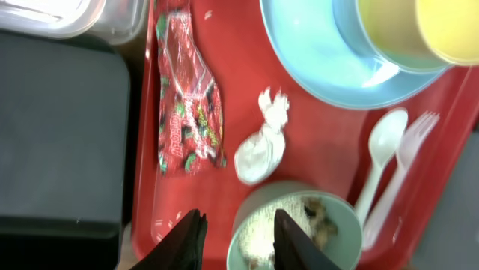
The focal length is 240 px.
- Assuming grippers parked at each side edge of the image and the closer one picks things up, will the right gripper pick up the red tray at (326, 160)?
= yes
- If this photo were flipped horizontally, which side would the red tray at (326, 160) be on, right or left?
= left
